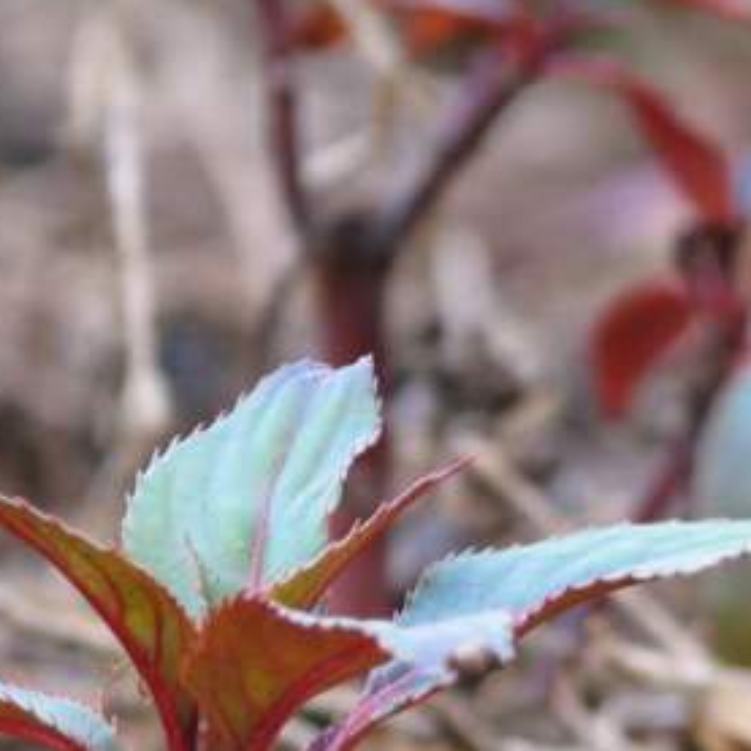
Estimate the distance from the camera to the green leaf in foreground located at [253, 486]. (in inches) A rough figure will do.

11 in, roughly.

Distance of the rosette of leaves located at [210, 665] from the lens? (in inches) A rough figure will do.

About 11 in from the camera.

